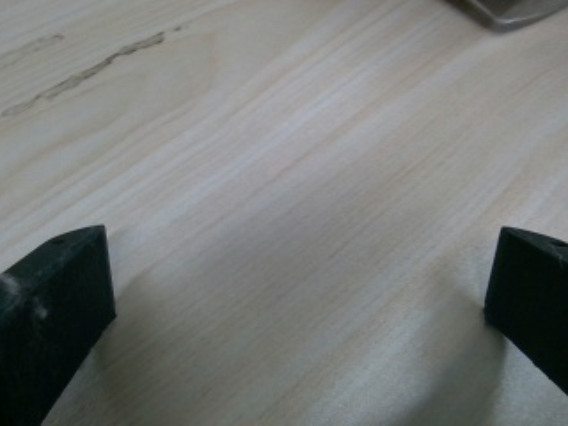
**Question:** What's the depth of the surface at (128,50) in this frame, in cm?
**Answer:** roughly 13.5 cm

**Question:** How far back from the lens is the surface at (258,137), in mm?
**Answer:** roughly 120 mm

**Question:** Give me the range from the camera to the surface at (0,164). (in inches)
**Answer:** roughly 4.4 in

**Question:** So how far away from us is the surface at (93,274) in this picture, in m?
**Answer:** roughly 0.075 m

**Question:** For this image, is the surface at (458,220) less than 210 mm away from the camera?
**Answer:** yes

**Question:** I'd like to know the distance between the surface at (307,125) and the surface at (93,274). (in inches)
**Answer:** roughly 3.0 in

